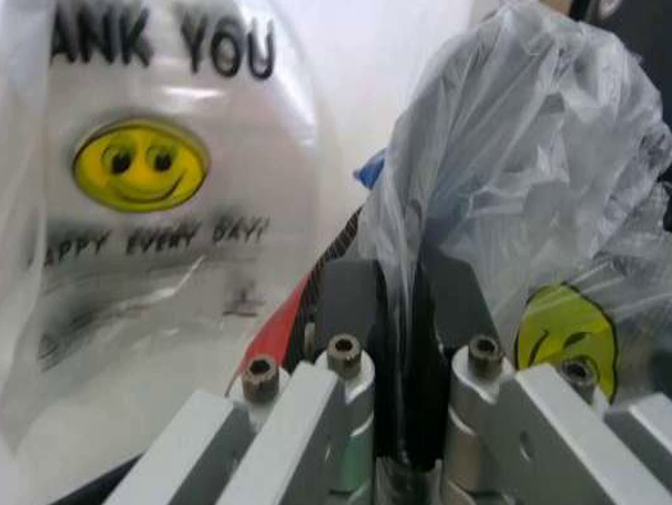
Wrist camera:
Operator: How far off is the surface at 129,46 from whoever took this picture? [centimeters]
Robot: 36 cm.
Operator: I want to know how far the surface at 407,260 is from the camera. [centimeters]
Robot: 12 cm.
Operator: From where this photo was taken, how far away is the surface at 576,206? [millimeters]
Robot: 173 mm.
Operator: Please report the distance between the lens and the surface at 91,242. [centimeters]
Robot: 39 cm.
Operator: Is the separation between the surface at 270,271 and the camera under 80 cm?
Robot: Yes.
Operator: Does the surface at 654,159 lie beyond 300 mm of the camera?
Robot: No.
